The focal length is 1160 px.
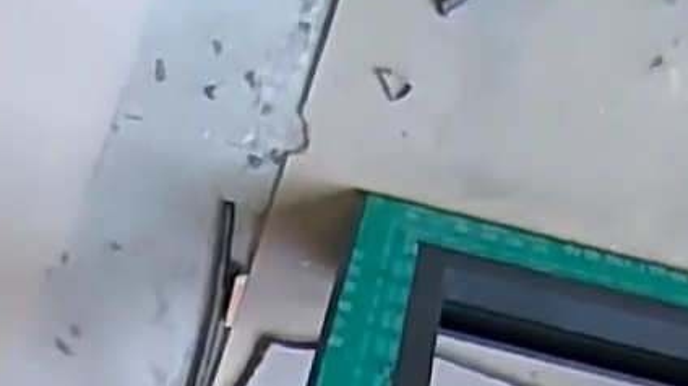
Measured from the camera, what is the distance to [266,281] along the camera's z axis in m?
0.834

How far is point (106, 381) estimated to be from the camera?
84.4cm

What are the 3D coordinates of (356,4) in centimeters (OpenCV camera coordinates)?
(0.9, -13.2, 82.3)

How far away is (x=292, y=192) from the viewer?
832 mm

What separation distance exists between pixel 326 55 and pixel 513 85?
0.134m

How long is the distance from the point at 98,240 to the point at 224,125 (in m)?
0.125

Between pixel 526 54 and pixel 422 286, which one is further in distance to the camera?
pixel 526 54

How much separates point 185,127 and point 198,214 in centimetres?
6.3

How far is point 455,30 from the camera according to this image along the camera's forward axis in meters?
0.817

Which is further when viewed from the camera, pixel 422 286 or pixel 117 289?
pixel 117 289

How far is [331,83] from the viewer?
82.8 centimetres

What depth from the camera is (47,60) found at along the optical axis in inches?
33.39

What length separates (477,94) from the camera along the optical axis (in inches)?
32.35

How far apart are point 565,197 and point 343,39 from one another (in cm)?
19.3

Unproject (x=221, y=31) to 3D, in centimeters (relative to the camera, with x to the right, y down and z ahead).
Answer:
(-8.7, -11.4, 83.7)

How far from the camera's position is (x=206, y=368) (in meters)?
0.838

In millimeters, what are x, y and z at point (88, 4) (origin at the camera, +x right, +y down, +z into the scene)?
(-183, -135, 848)

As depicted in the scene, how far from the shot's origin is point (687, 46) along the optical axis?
2.677 ft

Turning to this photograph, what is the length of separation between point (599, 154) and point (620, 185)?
0.027 m

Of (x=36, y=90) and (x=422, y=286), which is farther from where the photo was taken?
(x=36, y=90)

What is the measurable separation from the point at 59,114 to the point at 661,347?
1.504 feet
